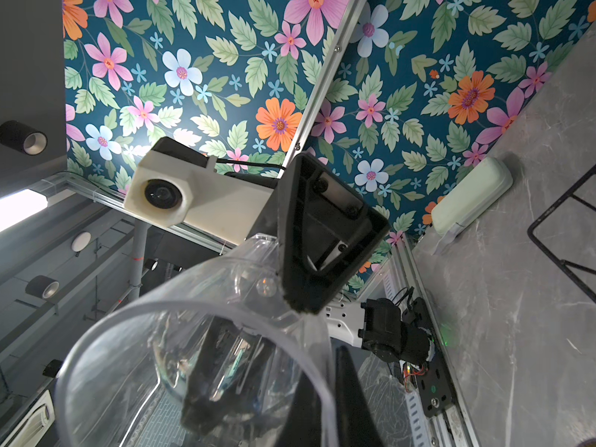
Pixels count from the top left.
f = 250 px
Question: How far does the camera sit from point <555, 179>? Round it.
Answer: 0.34 meters

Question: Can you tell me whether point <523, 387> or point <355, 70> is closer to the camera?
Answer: Point <523, 387>

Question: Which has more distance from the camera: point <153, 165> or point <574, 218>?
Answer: Point <574, 218>

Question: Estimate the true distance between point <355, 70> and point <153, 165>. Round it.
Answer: 0.52 meters

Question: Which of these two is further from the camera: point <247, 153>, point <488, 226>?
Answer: Point <247, 153>

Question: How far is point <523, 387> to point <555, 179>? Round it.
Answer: 0.29 meters

